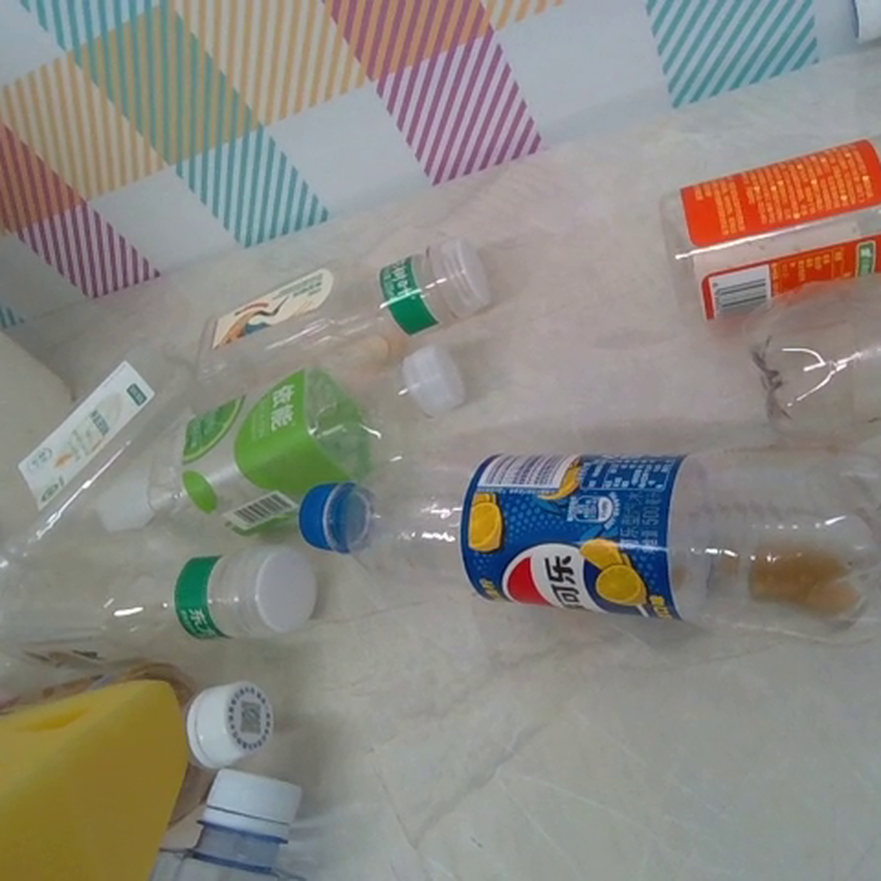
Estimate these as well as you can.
Input: Would cropping away the right half of the photo leave the green-labelled bottle at (272, 441) in it?
Output: Yes
Input: What sign is the orange-labelled bottle at (786, 211)'s horizontal offset from centre if rightward counts as positive, negative or positive?
Output: Positive
Input: Suppose the image is mirrored so that its left and right trade places. Is the blue-labelled bottle at (584, 533) then on the right or left side?
Output: Left
Input: Suppose a robot labels objects in order along a horizontal pass, and the blue-labelled bottle at (584, 533) gets an earlier label than the green-labelled bottle at (272, 441). Did it start at the left or right?
Output: Right
